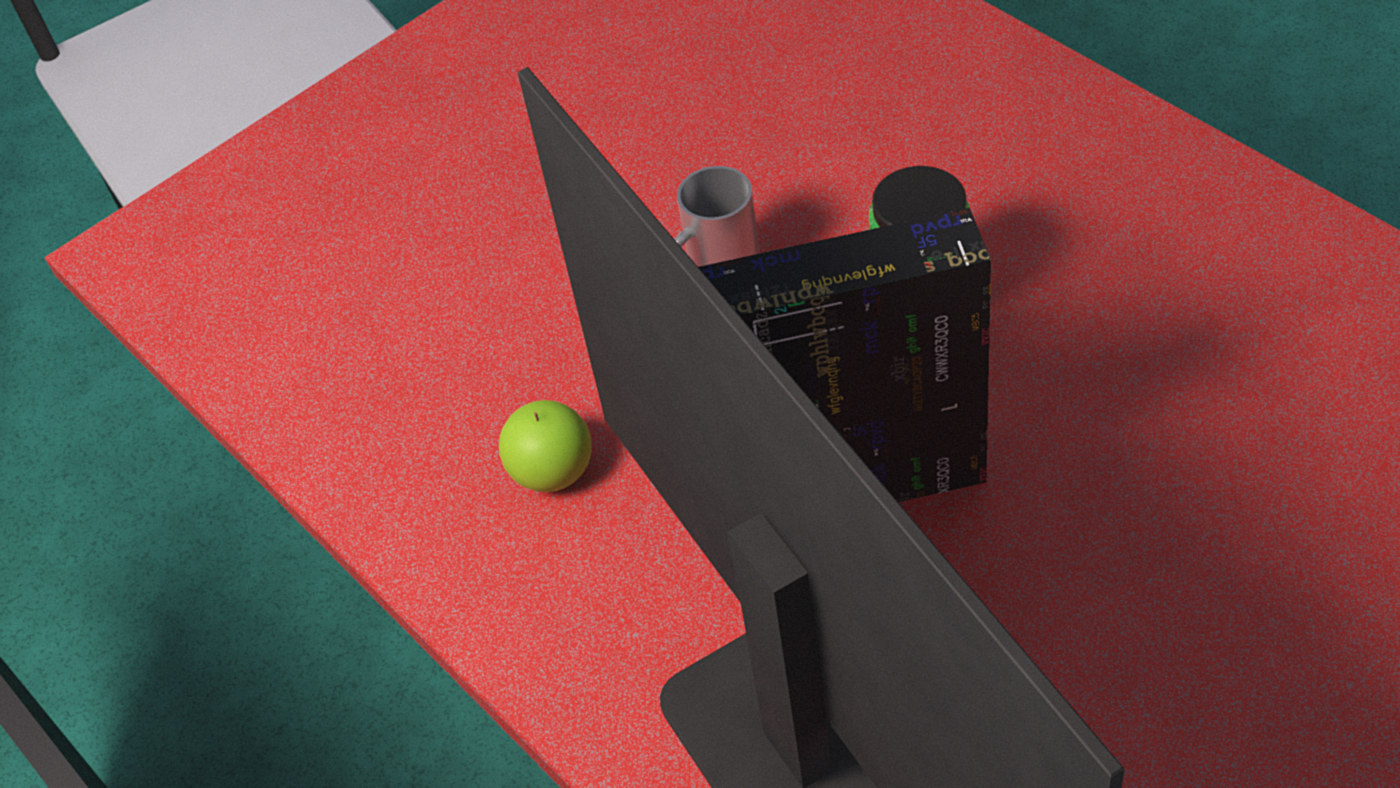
Is the box located at (883,341) more distant from the camera than 320 cm?
=> Nope.
Is the mug located at (717,200) more distant from the camera than 300 cm?
=> Nope.
Is point (871,407) more distant from the camera than 62 cm?
=> Yep.
Is point (724,778) more distant from the camera than 60 cm?
=> Yep.
Is point (701,260) more distant from the camera than 70 cm?
=> Yep.
Is point (415,231) more distant from the camera than 400 cm?
=> Nope.
How far from the camera would you say point (672,619) is (cm)? Just the number.
=> 144
Next: point (1257,14) or point (837,446), which is closer to the camera?
=> point (837,446)
